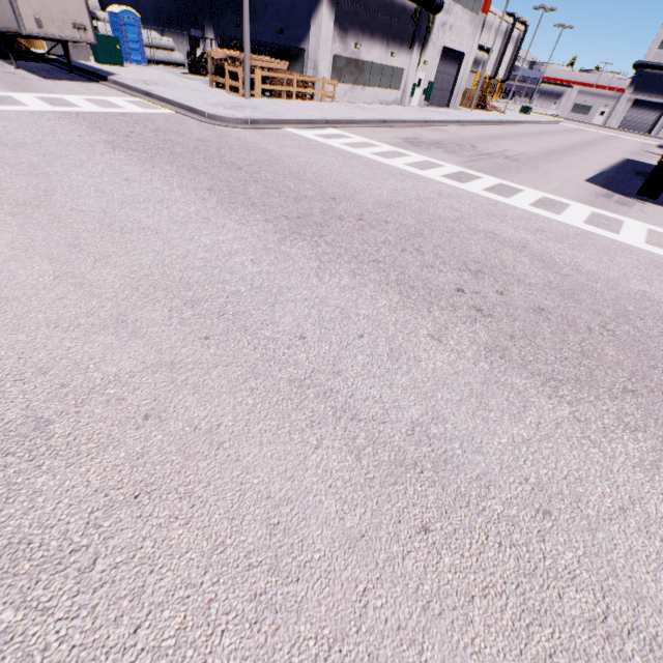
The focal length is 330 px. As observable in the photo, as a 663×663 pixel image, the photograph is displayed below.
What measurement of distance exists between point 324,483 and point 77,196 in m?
6.21

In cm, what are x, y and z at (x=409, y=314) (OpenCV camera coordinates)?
(99, -22, 421)

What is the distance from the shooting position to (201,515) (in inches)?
82.9

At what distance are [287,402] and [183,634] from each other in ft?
5.10

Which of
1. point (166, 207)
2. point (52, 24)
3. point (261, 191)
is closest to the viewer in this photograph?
point (166, 207)

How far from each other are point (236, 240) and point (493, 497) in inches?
180

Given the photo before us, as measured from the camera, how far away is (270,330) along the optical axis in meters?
3.58

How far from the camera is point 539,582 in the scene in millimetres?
2084

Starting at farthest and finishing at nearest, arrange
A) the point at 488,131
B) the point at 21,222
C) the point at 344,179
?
the point at 488,131
the point at 344,179
the point at 21,222

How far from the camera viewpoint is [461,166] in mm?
12328

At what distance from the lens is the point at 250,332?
11.5 feet

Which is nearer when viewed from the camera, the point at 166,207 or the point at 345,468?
the point at 345,468

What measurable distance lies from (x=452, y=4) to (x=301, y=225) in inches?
1362

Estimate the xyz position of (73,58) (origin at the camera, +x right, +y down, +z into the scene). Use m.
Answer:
(-14.97, -15.81, 19.20)

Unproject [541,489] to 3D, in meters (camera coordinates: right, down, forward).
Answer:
(1.64, 1.23, 2.58)

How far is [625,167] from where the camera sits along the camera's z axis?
19.1 m

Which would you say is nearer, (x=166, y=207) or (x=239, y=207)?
(x=166, y=207)

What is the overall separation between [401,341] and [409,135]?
1667 centimetres

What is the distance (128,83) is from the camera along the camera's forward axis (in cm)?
1467

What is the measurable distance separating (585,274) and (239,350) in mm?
6324

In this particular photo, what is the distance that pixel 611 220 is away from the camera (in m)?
9.34

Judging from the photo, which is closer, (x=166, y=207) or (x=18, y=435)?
(x=18, y=435)

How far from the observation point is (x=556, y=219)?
8.61 metres
